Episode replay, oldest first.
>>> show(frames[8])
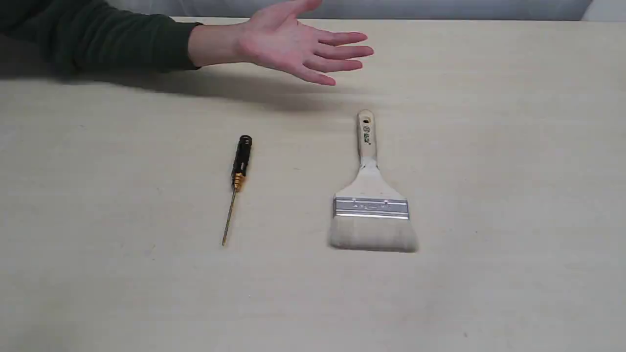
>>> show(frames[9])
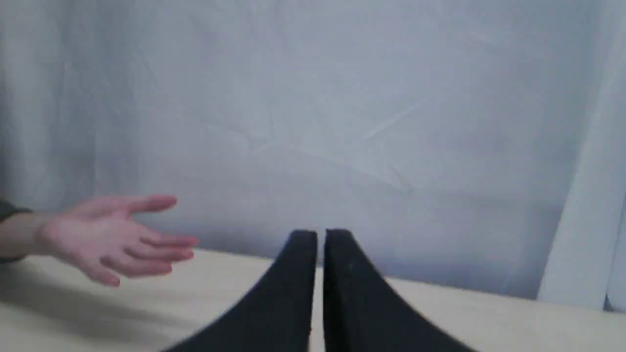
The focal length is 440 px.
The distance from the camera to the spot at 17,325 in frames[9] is 488 mm.
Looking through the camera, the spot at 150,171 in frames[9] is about 753 mm away.
